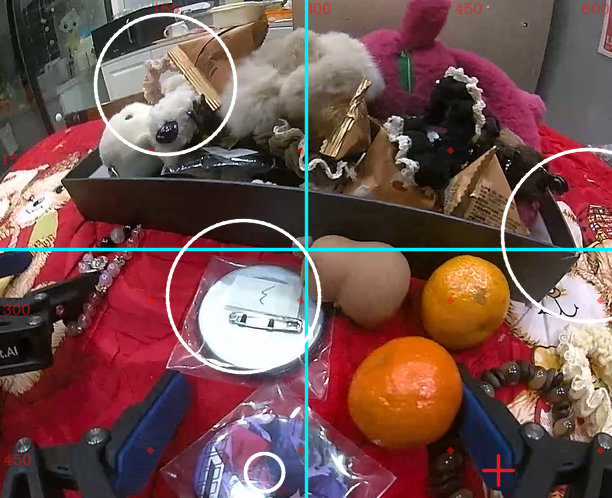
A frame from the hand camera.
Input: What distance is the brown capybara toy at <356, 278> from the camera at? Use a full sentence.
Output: The brown capybara toy at <356, 278> is at a depth of 10.8 centimetres.
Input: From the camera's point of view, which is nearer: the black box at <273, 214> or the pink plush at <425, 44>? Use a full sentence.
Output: In the comparison between the black box at <273, 214> and the pink plush at <425, 44>, the closer to the camera is the black box.
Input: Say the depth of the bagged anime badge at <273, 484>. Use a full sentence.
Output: Along the camera's viewing axis, the bagged anime badge at <273, 484> is 7.6 centimetres out.
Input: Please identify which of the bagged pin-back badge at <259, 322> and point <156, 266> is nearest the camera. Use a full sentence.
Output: Of point <156, 266> and the bagged pin-back badge at <259, 322>, the one nearer the lens is the bagged pin-back badge at <259, 322>.
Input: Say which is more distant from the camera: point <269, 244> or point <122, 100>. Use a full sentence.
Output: Checking point <269, 244> against point <122, 100>, the farther from the camera turns out to be point <122, 100>.
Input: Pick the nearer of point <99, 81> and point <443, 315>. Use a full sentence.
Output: Looking at point <99, 81> and point <443, 315>, the camera sits closer to point <443, 315>.
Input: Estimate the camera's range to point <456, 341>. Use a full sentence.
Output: Point <456, 341> has a depth from the camera of 10.2 centimetres.
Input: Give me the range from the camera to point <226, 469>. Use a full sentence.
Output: In this image, the depth of point <226, 469> is roughly 8.0 centimetres.
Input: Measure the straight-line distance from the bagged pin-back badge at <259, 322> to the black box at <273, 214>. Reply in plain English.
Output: Straight-line distance, the bagged pin-back badge at <259, 322> to the black box at <273, 214>: 4.7 centimetres.
